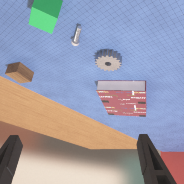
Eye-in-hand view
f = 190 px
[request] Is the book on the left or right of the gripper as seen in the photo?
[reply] Right.
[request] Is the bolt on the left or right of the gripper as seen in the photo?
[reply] Left.
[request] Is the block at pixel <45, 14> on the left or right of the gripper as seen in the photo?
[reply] Left.
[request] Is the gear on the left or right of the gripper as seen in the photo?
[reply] Right.
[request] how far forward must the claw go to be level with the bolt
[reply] About 9.8 in.
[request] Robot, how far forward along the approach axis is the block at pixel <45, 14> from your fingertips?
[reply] About 8.0 in.
